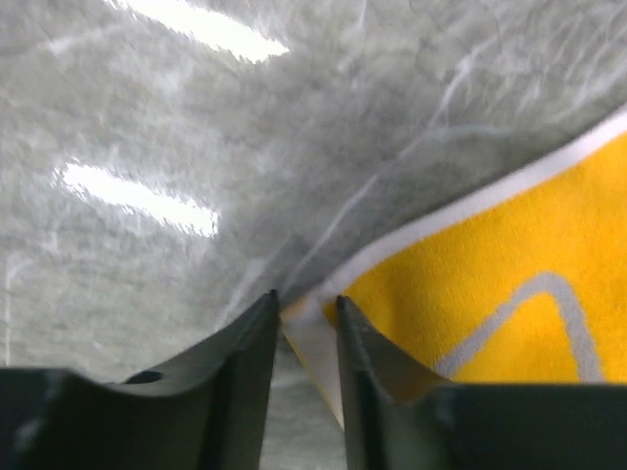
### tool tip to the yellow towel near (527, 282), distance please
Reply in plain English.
Close to 8.0 centimeters.

